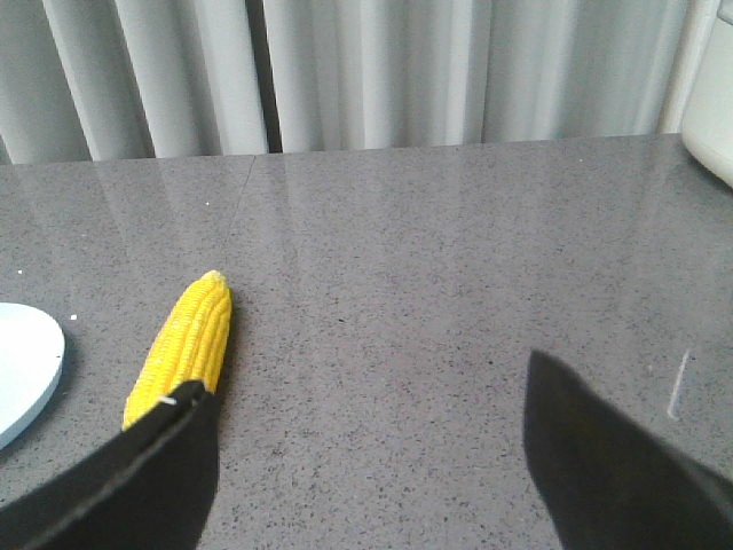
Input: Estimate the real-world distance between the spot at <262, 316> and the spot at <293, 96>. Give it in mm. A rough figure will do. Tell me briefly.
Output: ~370 mm
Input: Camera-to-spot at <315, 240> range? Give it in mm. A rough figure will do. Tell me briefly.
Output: 578 mm, roughly.
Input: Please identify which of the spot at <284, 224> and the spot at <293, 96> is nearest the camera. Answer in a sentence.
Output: The spot at <284, 224> is nearer the lens.
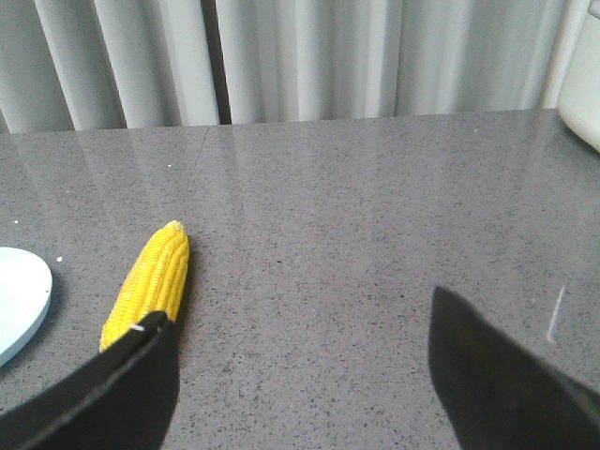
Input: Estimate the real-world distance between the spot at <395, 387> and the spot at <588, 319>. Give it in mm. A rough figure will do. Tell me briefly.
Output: ~182 mm
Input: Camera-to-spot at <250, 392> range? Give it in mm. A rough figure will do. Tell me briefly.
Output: 347 mm, roughly.
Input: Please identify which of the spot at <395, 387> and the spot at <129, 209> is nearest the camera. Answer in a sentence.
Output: The spot at <395, 387> is nearer the lens.
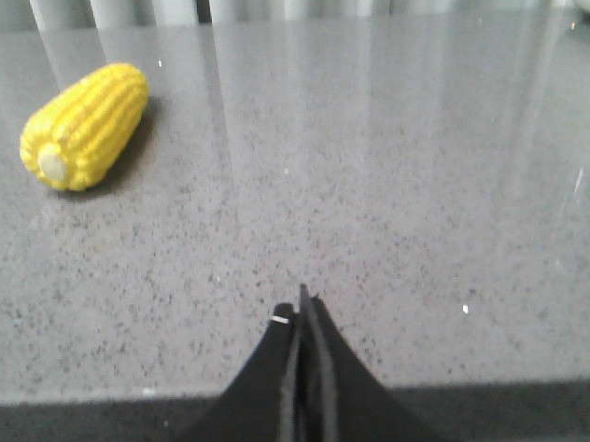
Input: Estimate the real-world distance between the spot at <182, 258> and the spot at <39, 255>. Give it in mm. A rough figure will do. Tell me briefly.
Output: ~76 mm
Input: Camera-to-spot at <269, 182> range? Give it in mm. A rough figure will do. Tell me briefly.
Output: 293 mm, roughly.
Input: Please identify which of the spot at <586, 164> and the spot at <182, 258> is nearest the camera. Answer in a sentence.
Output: The spot at <182, 258> is nearer the lens.
